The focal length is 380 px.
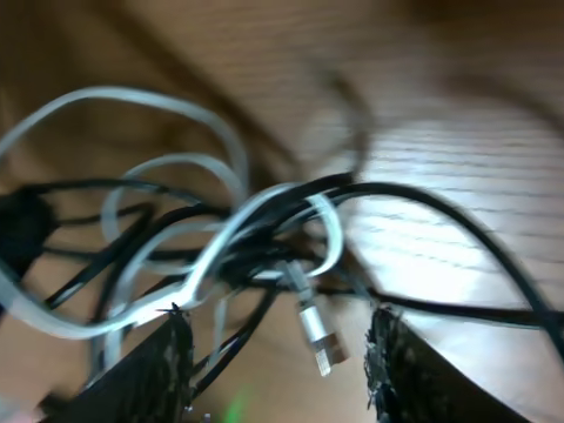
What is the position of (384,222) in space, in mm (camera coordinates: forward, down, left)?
(166, 5, -44)

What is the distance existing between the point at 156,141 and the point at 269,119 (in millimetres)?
65

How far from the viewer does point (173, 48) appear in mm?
167

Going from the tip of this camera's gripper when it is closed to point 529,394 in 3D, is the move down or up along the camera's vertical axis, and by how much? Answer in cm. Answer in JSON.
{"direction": "down", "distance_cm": 5.0}

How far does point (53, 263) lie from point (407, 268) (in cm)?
25.1

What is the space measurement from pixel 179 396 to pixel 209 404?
22.5cm

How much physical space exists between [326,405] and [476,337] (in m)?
0.11

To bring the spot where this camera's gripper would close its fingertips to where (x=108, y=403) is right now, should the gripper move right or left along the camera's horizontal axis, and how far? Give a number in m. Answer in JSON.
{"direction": "left", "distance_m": 0.024}

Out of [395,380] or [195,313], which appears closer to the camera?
[395,380]

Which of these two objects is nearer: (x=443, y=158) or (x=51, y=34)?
(x=443, y=158)

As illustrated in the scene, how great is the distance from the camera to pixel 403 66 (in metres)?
0.14

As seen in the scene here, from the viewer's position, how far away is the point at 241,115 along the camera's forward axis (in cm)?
16.9

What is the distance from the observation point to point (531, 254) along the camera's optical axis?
0.15 m

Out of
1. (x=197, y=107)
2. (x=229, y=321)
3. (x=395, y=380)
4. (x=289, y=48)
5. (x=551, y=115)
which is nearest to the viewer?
(x=395, y=380)

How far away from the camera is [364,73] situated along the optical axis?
143mm

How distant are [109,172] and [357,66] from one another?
150mm

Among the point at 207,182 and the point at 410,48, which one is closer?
the point at 410,48

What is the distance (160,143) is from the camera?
19.3cm

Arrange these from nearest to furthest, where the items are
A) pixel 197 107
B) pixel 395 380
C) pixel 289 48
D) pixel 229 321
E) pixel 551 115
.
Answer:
pixel 395 380 → pixel 551 115 → pixel 289 48 → pixel 197 107 → pixel 229 321

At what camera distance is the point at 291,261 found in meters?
0.17

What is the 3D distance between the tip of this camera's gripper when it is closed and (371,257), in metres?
0.09

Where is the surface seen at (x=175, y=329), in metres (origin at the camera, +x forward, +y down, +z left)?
(0.086, 0.027, 0.024)

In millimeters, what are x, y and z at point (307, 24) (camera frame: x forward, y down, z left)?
(143, -70, -9)

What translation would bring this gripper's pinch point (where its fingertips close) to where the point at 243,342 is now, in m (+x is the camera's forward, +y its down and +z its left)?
(0.142, 0.047, 0.021)

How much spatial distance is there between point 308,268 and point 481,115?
3.85 inches

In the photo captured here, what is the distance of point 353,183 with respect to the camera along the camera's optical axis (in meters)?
0.16

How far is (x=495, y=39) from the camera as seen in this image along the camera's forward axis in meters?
0.12
